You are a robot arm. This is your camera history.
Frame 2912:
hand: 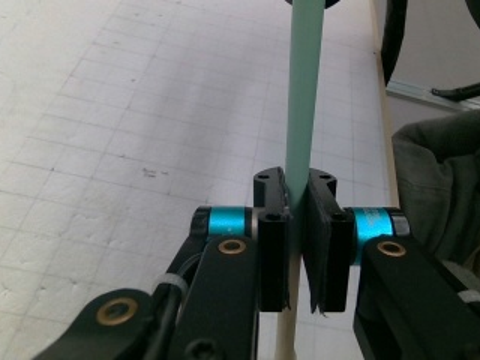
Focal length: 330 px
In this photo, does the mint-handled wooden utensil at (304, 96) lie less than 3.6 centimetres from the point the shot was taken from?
no
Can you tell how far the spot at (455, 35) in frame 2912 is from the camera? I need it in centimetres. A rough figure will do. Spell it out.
one hundred fifty-three centimetres
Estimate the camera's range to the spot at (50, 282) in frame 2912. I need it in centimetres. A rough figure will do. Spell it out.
seventeen centimetres
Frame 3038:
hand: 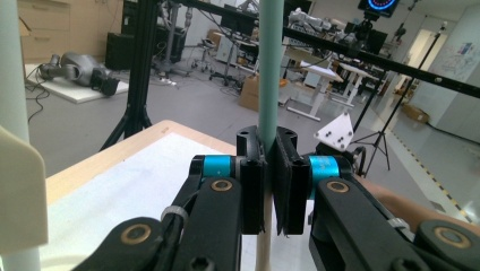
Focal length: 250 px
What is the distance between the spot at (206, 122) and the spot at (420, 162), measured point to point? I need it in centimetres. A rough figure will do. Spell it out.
two hundred eighty-two centimetres
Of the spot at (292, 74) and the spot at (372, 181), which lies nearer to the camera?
the spot at (372, 181)
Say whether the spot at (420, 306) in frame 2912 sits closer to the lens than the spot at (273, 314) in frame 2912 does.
yes
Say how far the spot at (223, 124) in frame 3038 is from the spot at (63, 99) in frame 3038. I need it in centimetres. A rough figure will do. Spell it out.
one hundred thirty-eight centimetres
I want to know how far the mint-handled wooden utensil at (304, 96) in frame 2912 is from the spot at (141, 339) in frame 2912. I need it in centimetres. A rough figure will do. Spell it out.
seven centimetres
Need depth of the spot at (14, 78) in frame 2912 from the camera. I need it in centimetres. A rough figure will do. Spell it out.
twenty-three centimetres
